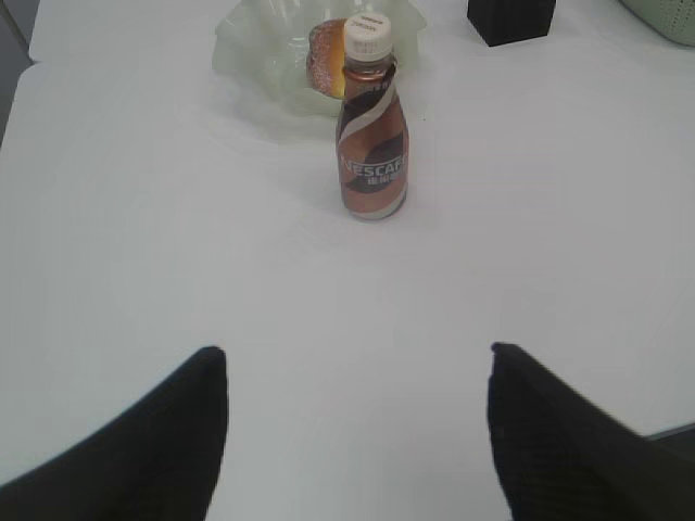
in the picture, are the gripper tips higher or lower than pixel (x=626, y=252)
In the picture, the gripper tips appear lower than pixel (x=626, y=252).
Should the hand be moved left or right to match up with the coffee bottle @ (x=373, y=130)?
My answer: right.
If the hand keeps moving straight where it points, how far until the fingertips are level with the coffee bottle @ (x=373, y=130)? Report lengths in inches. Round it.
About 11 inches along the axis.
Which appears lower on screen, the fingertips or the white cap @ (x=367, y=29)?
In the image, the fingertips appear lower than the white cap @ (x=367, y=29).
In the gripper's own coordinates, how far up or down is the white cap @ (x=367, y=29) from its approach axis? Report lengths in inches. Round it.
It's 3 inches up in the gripper's frame.
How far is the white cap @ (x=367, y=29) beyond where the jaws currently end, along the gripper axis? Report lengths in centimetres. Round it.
Roughly 27 centimetres ahead of the tips.
